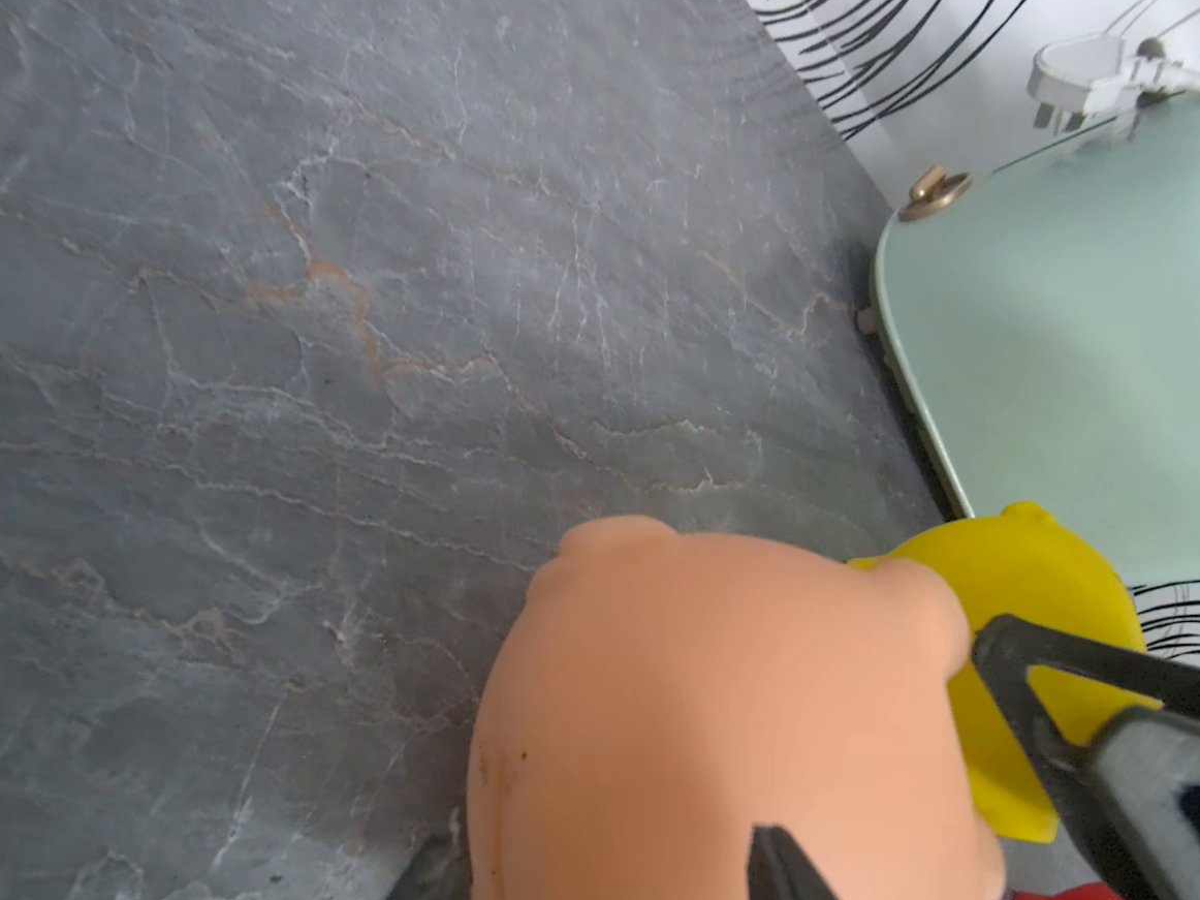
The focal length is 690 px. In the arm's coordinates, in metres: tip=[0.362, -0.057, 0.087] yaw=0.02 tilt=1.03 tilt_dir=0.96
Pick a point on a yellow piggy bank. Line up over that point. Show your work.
Yellow piggy bank: pixel (1014, 580)
Spot straight below the gripper: (338, 786)
Gap right in the image ~ 0.224 m
Gap up in the image ~ 0.055 m
Image right, in the arm's axes = (cos(yaw), sin(yaw)) = (cos(0.02), sin(0.02)) = (1.000, 0.020)
Image up, in the arm's axes = (-sin(yaw), cos(yaw)) = (-0.020, 1.000)
Move = gap right * image right + gap up * image up = 0.224 * (1.000, 0.020) + 0.055 * (-0.020, 1.000) = (0.223, 0.059) m
Goal = tip + move = (0.362, -0.057) + (0.223, 0.059) = (0.585, 0.002) m
Length of the move = sqrt(0.223**2 + 0.059**2) = 0.231 m
Already lined up (within 0.02 m)? 0.231 >= 0.02, so no
